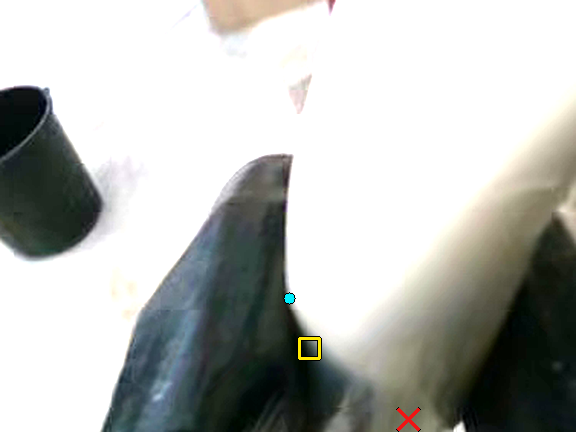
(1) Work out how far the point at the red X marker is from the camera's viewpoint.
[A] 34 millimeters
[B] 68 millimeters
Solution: [B] 68 millimeters
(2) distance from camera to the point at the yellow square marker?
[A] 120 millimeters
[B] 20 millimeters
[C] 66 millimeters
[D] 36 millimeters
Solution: [C] 66 millimeters
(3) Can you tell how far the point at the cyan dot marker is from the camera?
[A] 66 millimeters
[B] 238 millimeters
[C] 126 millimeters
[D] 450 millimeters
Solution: [A] 66 millimeters
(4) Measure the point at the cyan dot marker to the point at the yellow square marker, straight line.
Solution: 6 millimeters
